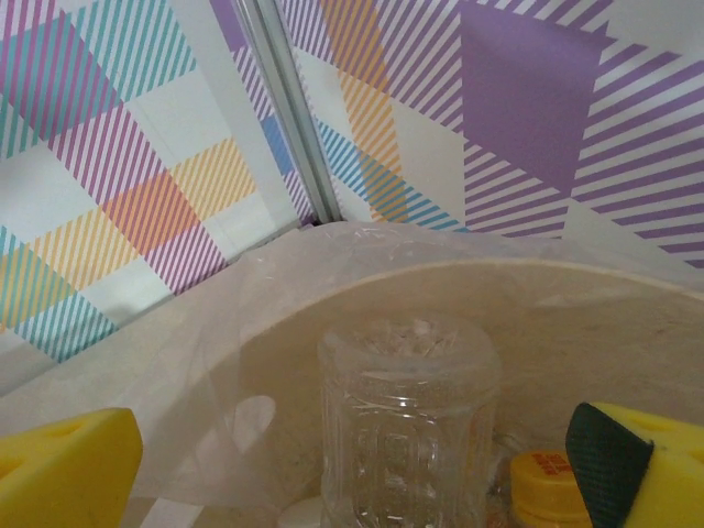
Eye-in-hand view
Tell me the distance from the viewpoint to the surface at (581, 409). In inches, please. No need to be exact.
It's roughly 3 in from the lens.
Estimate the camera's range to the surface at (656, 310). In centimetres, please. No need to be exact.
It's roughly 14 cm from the lens.
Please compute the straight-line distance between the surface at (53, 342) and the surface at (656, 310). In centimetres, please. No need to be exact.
That's roughly 65 cm.
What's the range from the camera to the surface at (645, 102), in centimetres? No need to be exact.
It's about 18 cm away.
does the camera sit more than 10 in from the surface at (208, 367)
no
